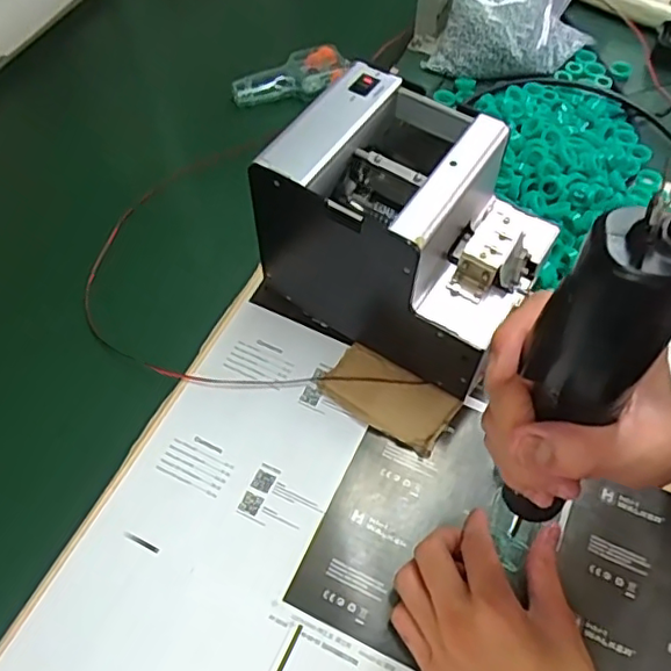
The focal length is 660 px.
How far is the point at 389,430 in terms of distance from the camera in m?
0.475

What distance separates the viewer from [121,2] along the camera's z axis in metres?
0.841

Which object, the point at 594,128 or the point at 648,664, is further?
the point at 594,128

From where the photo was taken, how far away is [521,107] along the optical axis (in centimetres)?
62.7

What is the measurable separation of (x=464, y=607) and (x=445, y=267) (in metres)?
0.218

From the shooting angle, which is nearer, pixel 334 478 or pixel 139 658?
pixel 139 658

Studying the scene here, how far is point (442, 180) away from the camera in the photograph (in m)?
0.408

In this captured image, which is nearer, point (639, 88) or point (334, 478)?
point (334, 478)

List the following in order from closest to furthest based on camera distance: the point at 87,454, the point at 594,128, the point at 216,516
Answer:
the point at 216,516, the point at 87,454, the point at 594,128

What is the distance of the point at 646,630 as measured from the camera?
0.412m

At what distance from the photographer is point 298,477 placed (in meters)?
0.459

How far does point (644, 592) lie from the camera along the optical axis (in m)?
0.423

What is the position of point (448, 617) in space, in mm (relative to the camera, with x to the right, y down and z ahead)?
(64, 159, 370)

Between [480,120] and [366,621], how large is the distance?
33.1 cm

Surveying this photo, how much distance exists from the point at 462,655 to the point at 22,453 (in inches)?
13.37

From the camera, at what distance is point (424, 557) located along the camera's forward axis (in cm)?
39.9

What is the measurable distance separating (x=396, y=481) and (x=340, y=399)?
2.83 inches

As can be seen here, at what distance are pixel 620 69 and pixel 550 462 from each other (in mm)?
586

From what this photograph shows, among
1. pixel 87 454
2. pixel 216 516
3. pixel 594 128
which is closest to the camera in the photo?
pixel 216 516

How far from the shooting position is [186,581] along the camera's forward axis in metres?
0.422

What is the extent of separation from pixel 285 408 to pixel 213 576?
0.416 feet

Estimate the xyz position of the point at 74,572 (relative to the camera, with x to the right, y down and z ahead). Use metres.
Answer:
(-0.167, 0.152, 0.420)

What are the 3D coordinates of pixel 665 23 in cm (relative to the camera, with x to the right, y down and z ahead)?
(34.8, -32.8, 69.1)
